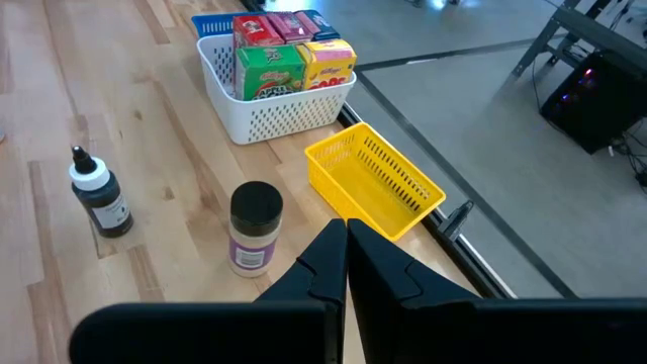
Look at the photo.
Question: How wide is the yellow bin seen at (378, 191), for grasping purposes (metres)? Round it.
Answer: 0.11 m

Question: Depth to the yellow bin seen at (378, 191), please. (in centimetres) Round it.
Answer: 46 cm

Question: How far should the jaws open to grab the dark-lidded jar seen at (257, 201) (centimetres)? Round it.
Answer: 4 cm

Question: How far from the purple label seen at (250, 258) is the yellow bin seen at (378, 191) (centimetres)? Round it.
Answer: 21 cm

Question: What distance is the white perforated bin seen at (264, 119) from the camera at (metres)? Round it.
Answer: 0.43 m

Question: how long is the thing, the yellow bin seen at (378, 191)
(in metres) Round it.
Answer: 0.16 m

